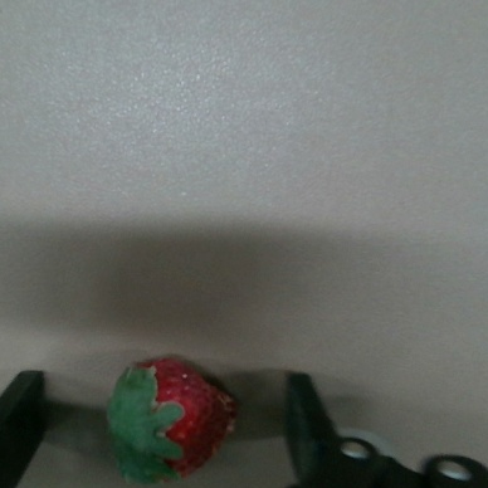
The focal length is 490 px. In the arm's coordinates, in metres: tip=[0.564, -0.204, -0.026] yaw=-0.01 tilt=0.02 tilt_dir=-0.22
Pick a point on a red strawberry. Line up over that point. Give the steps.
Red strawberry: pixel (170, 418)
Spot straight below the gripper: (164, 391)
Offset right in the picture ≈ 0.003 m
Offset up in the picture ≈ 0.009 m (measured in the arm's xy plane; from this camera angle, the point appears below the landing spot)
Picture right, in the arm's axes = (cos(yaw), sin(yaw)) = (cos(-0.01), sin(-0.01)) = (1.000, -0.010)
Picture up, in the arm's axes = (-sin(yaw), cos(yaw)) = (0.010, 1.000)
Move = offset right * picture right + offset up * picture up = 0.003 * (1.000, -0.010) + 0.009 * (0.010, 1.000) = (0.003, 0.009) m
Goal = tip + move = (0.564, -0.204) + (0.003, 0.009) = (0.567, -0.195) m
Length of the move = sqrt(0.003^2 + 0.009^2) = 0.009 m
Already lined up (within 0.02 m)? 0.009 < 0.02, so yes
